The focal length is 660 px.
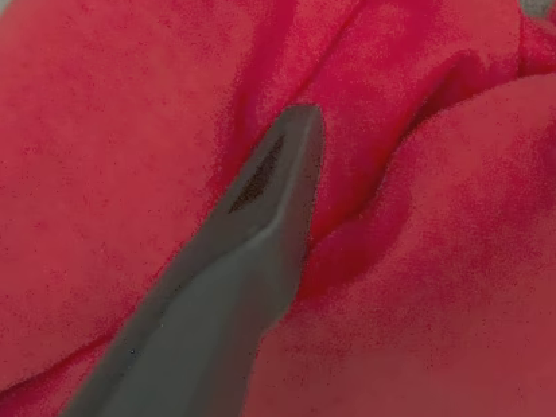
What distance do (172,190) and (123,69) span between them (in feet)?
0.068

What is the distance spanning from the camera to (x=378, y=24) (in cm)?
12.4

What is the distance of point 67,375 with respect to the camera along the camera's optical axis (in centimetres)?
12.1

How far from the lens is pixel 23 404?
0.408 feet

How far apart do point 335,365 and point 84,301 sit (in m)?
0.043

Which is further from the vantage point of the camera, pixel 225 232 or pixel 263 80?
pixel 263 80

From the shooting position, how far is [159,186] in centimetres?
11.1

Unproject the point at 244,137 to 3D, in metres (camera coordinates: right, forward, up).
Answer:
(-0.006, 0.116, 0.012)

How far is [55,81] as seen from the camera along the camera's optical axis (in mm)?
109

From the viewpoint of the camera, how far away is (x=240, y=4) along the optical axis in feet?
0.363

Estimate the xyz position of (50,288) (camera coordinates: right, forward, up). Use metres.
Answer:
(-0.034, 0.114, -0.011)

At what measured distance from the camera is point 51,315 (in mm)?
115

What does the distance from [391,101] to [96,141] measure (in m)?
0.050

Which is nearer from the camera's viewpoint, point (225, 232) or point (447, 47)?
point (225, 232)

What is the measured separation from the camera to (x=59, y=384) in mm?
122

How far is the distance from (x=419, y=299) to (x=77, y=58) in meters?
0.069

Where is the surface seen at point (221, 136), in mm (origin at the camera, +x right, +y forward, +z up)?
(-9, 112, 12)

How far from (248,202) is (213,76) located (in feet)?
0.096

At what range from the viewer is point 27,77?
0.110 m

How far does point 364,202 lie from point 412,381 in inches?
1.30
